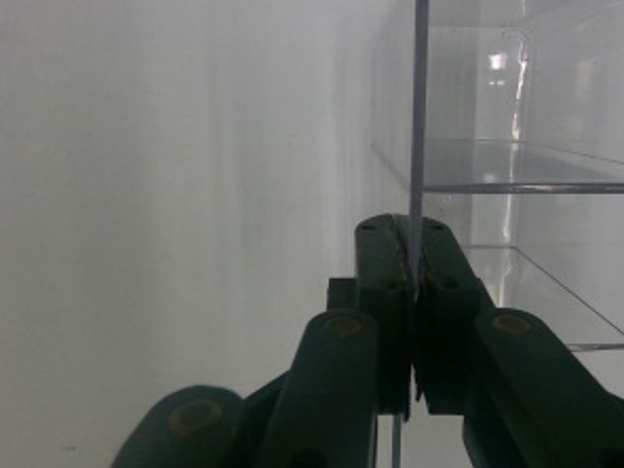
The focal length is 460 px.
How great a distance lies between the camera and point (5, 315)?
20.4cm

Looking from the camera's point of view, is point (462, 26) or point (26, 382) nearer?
point (462, 26)

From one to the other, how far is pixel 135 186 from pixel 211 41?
6.5 centimetres

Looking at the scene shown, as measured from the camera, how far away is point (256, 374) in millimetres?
214

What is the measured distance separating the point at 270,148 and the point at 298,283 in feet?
0.196

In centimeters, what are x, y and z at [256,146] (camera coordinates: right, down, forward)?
(-2.2, -3.6, 18.9)

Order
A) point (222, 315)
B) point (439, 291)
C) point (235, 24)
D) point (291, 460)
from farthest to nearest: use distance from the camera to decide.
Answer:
point (222, 315) > point (235, 24) > point (439, 291) > point (291, 460)

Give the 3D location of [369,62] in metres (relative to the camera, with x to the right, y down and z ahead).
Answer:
(0.024, -0.070, 0.183)

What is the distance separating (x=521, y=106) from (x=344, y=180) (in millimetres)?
83

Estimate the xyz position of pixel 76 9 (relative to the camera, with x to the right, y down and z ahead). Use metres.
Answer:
(-0.086, -0.083, 0.176)

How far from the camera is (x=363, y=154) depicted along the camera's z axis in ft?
0.629

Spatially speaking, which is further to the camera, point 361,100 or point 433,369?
point 361,100

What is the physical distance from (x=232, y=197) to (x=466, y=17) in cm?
12.1

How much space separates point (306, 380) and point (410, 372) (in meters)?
0.028

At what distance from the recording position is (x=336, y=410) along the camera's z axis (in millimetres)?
55

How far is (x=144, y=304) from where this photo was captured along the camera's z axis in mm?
204

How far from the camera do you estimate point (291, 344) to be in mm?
212

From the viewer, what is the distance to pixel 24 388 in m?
0.212

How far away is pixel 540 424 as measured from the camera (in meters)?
0.049

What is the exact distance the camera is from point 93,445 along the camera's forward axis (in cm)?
22.0

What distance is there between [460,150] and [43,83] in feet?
0.545

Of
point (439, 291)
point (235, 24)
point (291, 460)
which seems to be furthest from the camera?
point (235, 24)
